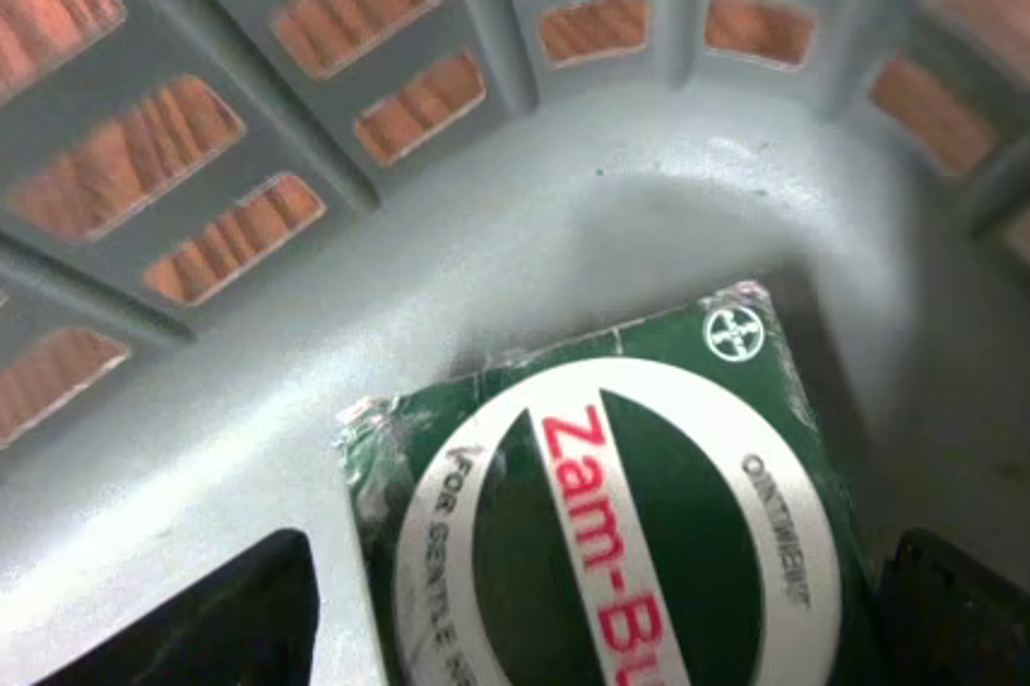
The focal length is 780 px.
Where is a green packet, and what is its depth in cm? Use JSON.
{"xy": [605, 525], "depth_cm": 9.2}
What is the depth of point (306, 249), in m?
0.124
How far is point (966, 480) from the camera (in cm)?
11.8
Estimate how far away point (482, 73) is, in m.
0.117
